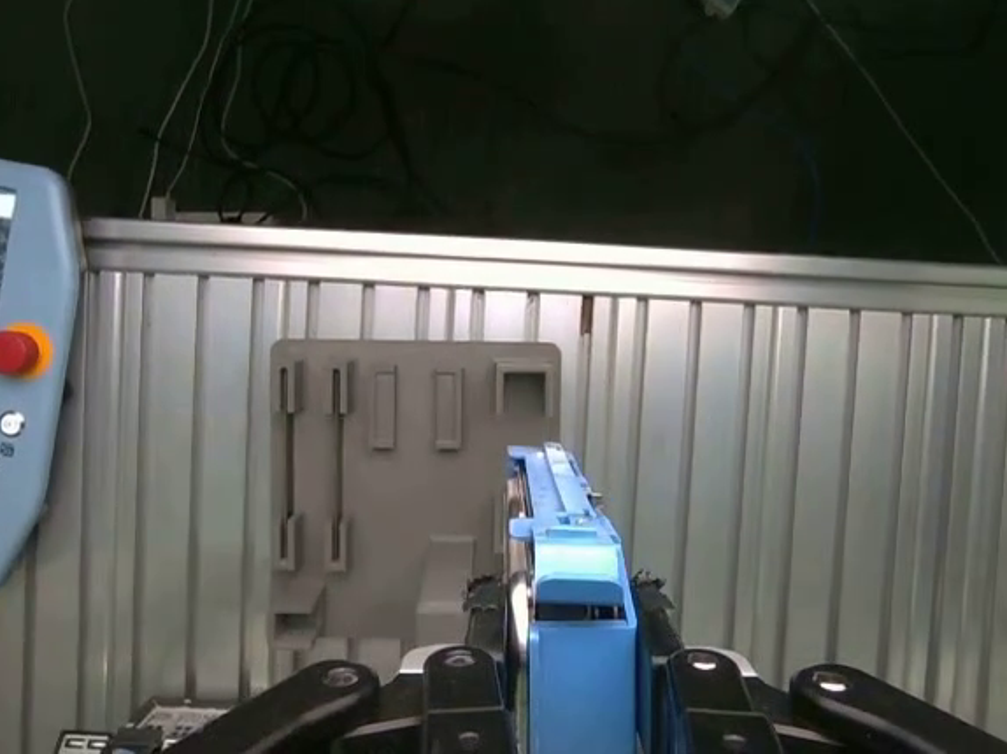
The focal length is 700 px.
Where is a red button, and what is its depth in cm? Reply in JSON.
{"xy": [11, 351], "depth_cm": 44.2}
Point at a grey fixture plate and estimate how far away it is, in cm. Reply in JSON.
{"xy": [416, 474], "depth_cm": 49.8}
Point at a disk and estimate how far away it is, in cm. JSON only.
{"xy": [569, 590], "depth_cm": 13.6}
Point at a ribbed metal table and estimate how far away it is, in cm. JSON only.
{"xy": [828, 474], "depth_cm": 51.4}
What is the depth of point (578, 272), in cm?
50.6
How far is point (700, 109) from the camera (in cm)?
130.4
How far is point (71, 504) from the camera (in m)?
0.50
